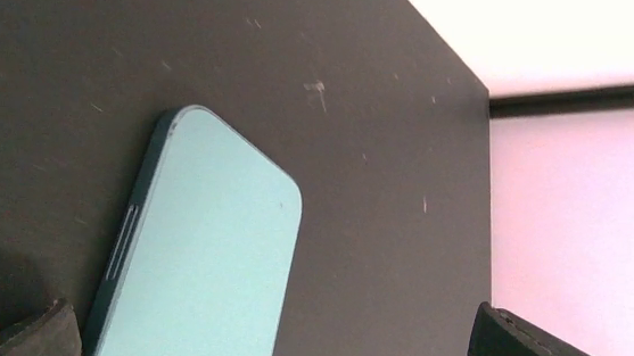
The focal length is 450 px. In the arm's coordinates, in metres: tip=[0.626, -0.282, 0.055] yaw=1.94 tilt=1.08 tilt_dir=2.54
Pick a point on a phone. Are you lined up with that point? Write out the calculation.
Phone: pixel (190, 289)
Going straight down, the gripper lands at: (168, 312)
Gap right in the image ≈ 0.008 m
Gap up in the image ≈ 0.004 m
Image right, in the arm's axes = (cos(yaw), sin(yaw)) = (cos(1.94), sin(1.94)) = (-0.361, 0.933)
Image up, in the arm's axes = (-sin(yaw), cos(yaw)) = (-0.933, -0.361)
Move = gap right × image right + gap up × image up = 0.008 × (-0.361, 0.933) + 0.004 × (-0.933, -0.361) = (-0.007, 0.006) m
Goal = tip + move = (0.626, -0.282) + (-0.007, 0.006) = (0.619, -0.276) m
Distance to move = √((-0.007)² + 0.006²) = 0.009 m
Lined up (within 0.02 m)? 0.009 < 0.02, so yes
